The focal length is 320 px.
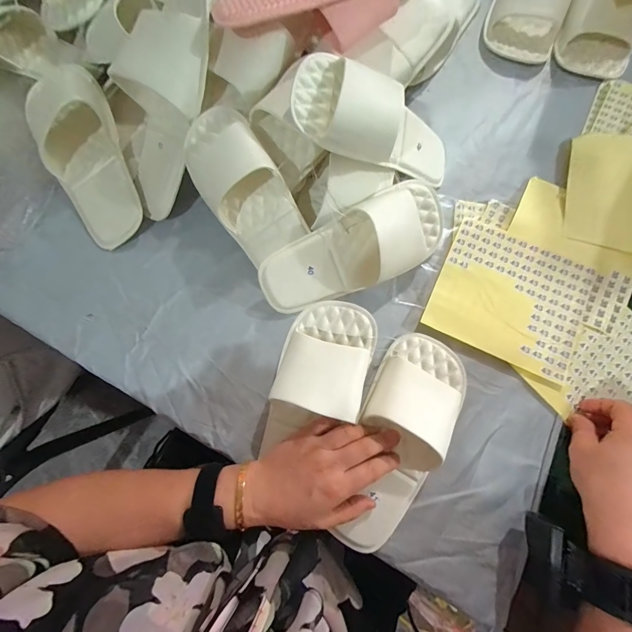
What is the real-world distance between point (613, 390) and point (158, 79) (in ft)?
2.057

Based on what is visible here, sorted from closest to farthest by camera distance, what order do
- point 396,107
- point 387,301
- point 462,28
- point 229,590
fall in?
1. point 229,590
2. point 396,107
3. point 387,301
4. point 462,28

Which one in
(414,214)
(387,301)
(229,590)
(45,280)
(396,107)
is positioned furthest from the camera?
(45,280)

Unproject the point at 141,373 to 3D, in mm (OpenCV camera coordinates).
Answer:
(-212, 70, 392)

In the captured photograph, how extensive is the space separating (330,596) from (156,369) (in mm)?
325

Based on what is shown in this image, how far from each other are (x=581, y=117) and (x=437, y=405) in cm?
47.0

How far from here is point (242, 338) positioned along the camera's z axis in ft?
1.295

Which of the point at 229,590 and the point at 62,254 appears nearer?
the point at 229,590

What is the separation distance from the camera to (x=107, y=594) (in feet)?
0.732

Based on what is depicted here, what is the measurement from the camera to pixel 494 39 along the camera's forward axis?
0.487 meters

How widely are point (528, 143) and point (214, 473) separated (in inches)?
22.98

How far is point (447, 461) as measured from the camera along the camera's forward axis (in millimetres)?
351

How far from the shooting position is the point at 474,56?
48.8 centimetres

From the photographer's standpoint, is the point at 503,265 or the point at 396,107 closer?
the point at 396,107

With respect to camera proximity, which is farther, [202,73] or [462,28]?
[462,28]

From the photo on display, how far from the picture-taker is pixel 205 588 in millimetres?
257

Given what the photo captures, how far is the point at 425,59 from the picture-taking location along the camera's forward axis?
446 mm

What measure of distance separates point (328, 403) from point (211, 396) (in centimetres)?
14.7

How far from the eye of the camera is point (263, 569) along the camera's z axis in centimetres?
30.3

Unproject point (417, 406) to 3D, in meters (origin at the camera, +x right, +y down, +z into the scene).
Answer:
(0.107, 0.095, 0.339)

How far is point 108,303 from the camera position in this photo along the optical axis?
0.434m

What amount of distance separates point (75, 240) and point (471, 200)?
1.754 ft

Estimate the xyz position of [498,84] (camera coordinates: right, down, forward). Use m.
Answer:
(0.272, -0.344, 0.480)
